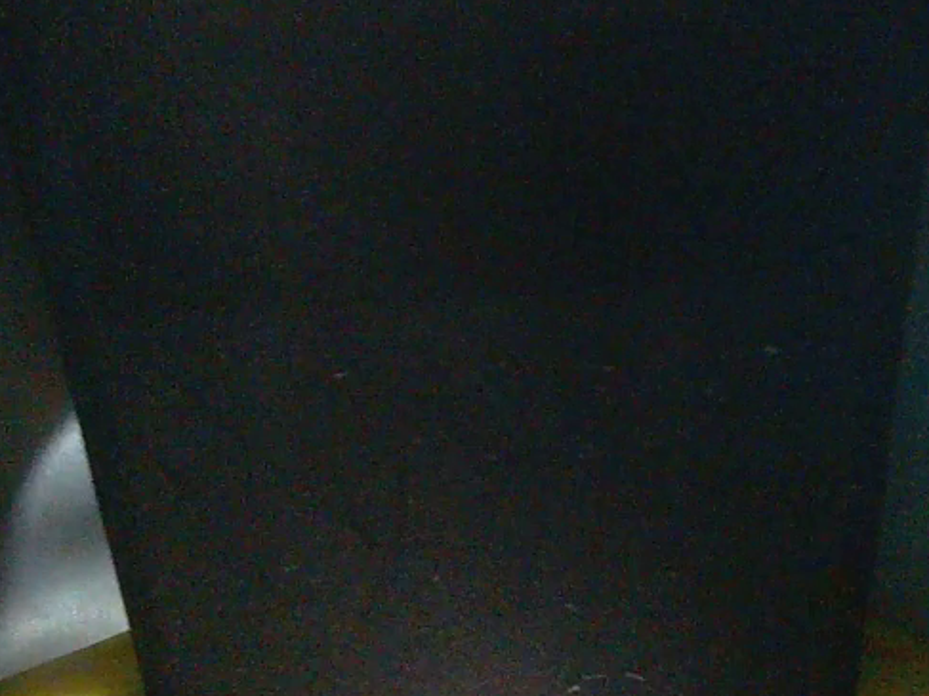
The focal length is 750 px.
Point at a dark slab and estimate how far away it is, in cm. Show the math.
Pixel: (500, 355)
Endpoints: (69, 373), (893, 373)
Apparent size = 893 - 69 = 824 px
Actual size: about 6.8 cm
Distance = focal length * actual size / apparent size = 750 * 6.8 / 824 = 6.2 cm
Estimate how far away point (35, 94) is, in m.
0.053
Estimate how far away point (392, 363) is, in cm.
6.0
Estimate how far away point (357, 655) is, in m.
0.067
